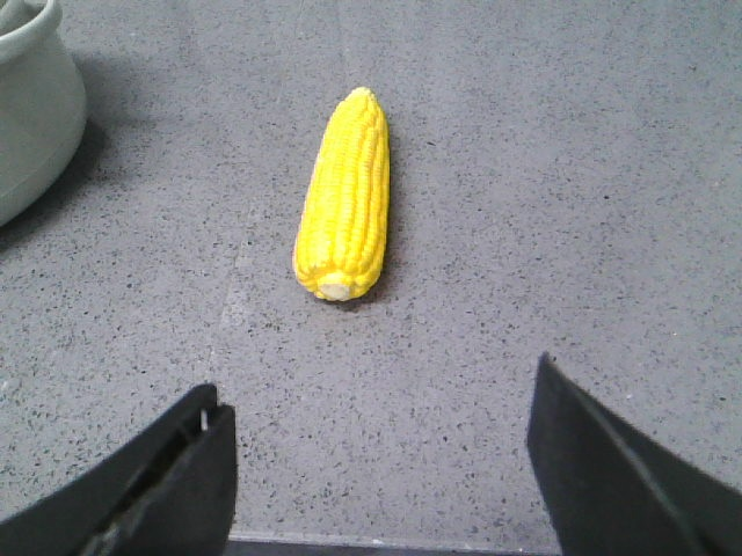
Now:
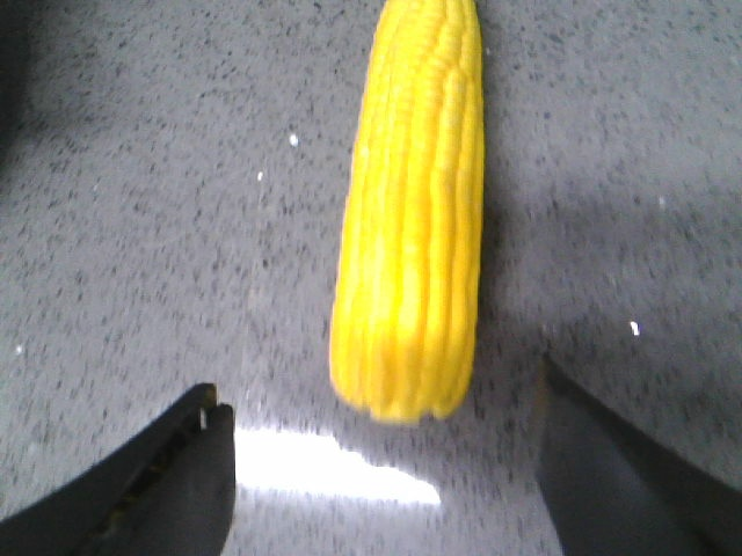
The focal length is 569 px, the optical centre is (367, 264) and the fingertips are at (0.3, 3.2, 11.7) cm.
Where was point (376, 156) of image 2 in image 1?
[327, 157]
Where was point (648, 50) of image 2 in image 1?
[481, 148]
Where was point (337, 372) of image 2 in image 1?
[299, 257]
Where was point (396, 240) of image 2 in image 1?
[338, 187]
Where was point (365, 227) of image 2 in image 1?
[320, 185]
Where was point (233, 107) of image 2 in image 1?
[237, 170]
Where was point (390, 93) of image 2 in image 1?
[336, 134]
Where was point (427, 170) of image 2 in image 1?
[356, 160]
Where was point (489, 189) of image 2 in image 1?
[394, 202]
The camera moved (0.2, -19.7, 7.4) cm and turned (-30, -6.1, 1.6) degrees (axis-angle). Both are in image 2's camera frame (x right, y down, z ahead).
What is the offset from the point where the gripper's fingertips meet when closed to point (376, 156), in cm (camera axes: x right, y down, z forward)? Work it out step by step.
Match in image 1: (327, 157)
Lens distortion: small
With the camera's turn undone = (327, 157) rotated by (30, 6.1, -1.6) degrees = (378, -223)
Disparity in y = -223 - 156 = -379 px
Pixels from centre = -223 - 264 = -487 px
Depth = (focal length · move down - pixels from centre · move ahead) / disparity = (569 · (-19.7) - (-487) · 7.4) / (-379) = (-11209.3 - (-3603.8)) / (-379) = -7605.5 / (-379) = 20.1 cm
Right of the camera = (x - centre x) · depth / focal length = (376 - 367) · 20.1 / 569 = 0.3 cm
Down from the camera = (y - centre y) · depth / focal length = (156 - 264) · 20.1 / 569 = -3.8 cm
Offset = (right, down, depth) - fingertips = (0.3, -3.8, 20.1) - (0.3, 3.2, 11.7) = (0.0, -7.0, 8.4) cm
Between the fingers? no
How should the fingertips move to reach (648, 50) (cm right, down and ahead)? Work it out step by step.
Match in image 1: (481, 148)
Lens distortion: small
With the camera's turn undone = (481, 148) rotated by (30, 6.1, -1.6) degrees = (585, -258)
Disparity in y = -258 - 50 = -308 px
Pixels from centre = -258 - 264 = -522 px
Depth = (focal length · move down - pixels from centre · move ahead) / disparity = (569 · (-19.7) - (-522) · 7.4) / (-308) = (-11209.3 - (-3862.8)) / (-308) = -7346.5 / (-308) = 23.9 cm
Right of the camera ≈ 11.6 cm
Down from the camera ≈ -8.9 cm
Offset = (right, down, depth) - fingertips = (11.6, -8.9, 23.9) - (0.3, 3.2, 11.7) = (11.3, -12.1, 12.2) cm
Between the fingers? no
